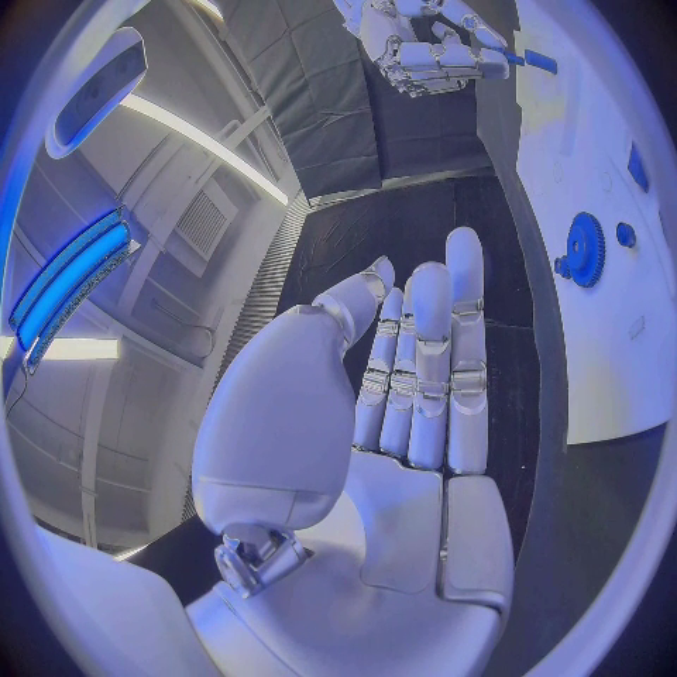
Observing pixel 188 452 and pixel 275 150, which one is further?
pixel 275 150

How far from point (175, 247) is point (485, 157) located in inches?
92.87

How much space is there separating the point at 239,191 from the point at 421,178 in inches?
73.39

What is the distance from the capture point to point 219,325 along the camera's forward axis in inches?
54.06

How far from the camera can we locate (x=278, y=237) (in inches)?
57.71

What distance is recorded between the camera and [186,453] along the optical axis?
1.02 metres

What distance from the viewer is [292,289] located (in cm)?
112.6

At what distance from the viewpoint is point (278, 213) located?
166.1 cm

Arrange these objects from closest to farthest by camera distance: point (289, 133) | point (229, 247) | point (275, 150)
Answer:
1. point (289, 133)
2. point (229, 247)
3. point (275, 150)

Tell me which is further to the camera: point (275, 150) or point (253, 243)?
point (275, 150)

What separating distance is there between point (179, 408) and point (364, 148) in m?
2.02

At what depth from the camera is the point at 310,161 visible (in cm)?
109.4

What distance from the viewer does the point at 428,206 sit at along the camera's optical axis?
0.90m

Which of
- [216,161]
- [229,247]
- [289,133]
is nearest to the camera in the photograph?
[289,133]

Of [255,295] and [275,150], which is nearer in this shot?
[255,295]

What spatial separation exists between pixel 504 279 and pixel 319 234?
1.09 m

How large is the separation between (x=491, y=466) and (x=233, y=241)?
7.670ft

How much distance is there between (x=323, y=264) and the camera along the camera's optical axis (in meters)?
1.08

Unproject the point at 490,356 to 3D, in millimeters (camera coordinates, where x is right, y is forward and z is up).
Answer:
(557, 592, -48)

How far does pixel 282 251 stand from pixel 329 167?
1.956ft

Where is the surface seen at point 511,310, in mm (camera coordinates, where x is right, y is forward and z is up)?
(684, 591, 94)

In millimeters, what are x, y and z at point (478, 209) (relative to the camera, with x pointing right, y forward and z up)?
(711, 757, 544)

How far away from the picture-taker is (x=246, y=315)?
4.172ft
